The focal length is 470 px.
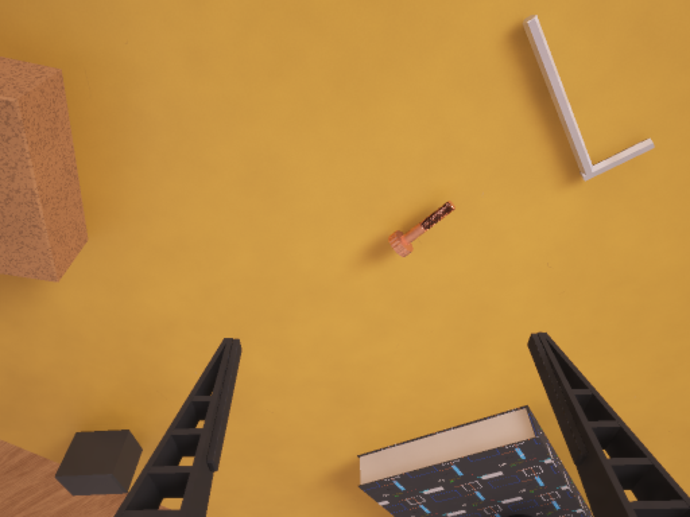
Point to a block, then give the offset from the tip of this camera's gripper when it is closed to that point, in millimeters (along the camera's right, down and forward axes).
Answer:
[100, 462], offset (-200, 133, 225)

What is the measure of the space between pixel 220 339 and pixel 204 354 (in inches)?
0.81

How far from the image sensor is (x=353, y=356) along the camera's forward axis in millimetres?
325

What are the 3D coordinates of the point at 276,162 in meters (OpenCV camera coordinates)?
(-0.033, -0.047, 0.231)

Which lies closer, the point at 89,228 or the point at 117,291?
the point at 89,228

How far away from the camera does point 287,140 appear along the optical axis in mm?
224

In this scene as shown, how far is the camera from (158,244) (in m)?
0.263

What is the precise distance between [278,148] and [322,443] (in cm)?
27.1

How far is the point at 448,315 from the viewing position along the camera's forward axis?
29.9 centimetres

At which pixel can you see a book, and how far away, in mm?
(473, 473), 374 mm

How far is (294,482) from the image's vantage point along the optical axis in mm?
441

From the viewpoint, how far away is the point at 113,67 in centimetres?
20.3

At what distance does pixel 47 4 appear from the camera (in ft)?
0.614

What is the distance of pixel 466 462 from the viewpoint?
363mm

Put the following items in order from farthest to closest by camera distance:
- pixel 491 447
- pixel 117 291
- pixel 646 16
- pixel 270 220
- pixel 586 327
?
1. pixel 491 447
2. pixel 586 327
3. pixel 117 291
4. pixel 270 220
5. pixel 646 16

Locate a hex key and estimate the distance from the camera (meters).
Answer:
(566,111), 0.209 meters

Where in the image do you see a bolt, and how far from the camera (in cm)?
(404,240), 24.9 cm

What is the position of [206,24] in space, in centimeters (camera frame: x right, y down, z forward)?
(-5.6, -9.6, 19.2)

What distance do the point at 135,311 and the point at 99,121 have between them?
127 mm

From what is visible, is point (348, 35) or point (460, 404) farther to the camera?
point (460, 404)

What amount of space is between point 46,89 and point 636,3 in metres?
0.241
